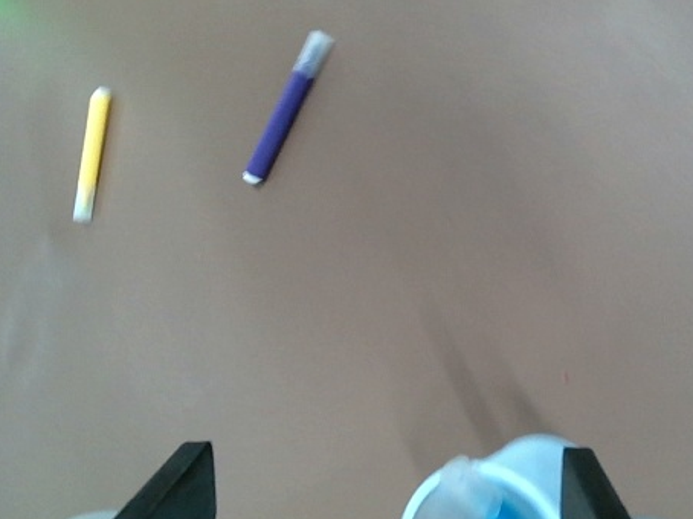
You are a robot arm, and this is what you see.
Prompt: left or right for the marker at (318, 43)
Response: With the gripper as reference, the marker at (318, 43) sits to the left.

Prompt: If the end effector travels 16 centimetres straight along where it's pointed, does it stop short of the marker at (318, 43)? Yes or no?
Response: Yes

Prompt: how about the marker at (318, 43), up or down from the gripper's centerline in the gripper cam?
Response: In my own camera frame, to point at the marker at (318, 43) I have to go up.

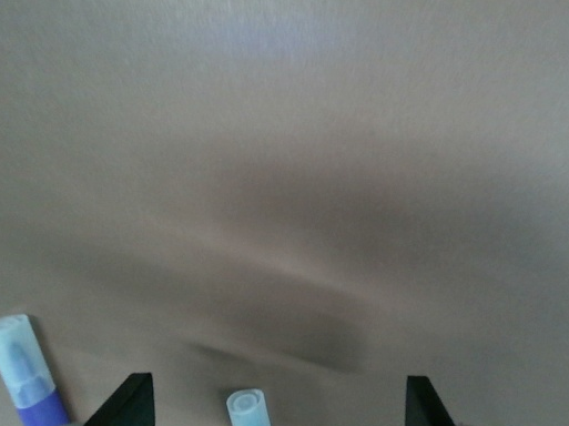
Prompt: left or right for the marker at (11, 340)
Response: With the gripper as reference, the marker at (11, 340) sits to the left.

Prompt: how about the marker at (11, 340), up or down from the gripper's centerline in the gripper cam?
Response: In my own camera frame, to point at the marker at (11, 340) I have to go up.

